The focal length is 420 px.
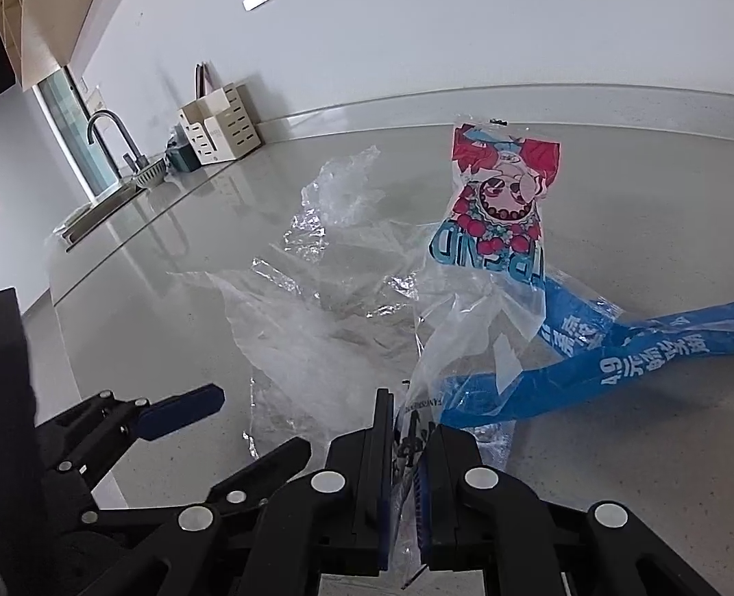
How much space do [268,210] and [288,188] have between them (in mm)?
62

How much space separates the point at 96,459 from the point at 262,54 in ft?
2.64

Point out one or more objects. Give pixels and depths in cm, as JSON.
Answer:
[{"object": "faucet", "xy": [125, 131], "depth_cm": 112.7}, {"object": "beige utensil holder", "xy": [221, 122], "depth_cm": 82.7}, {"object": "blue wrapper", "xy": [629, 362], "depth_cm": 15.5}]

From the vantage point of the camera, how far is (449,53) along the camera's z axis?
50.0 cm

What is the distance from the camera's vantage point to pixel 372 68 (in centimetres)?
60.1

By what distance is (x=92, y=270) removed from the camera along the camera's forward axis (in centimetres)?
72.3

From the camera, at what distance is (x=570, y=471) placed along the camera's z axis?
0.16 meters

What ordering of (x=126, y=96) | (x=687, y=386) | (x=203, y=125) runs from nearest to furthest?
(x=687, y=386) → (x=203, y=125) → (x=126, y=96)

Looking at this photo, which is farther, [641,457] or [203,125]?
[203,125]

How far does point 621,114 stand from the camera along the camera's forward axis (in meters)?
0.39

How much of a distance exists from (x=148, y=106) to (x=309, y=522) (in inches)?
61.87

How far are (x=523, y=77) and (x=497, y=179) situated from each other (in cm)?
38.5

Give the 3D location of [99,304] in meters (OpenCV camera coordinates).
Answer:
(-0.412, 0.011, 0.554)

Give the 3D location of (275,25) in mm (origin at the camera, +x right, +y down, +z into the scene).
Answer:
(-177, -501, 652)

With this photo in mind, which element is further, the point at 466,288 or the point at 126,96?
the point at 126,96

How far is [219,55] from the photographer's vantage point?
2.661ft

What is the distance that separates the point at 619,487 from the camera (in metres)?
0.15

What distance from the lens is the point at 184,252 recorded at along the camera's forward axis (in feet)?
1.82
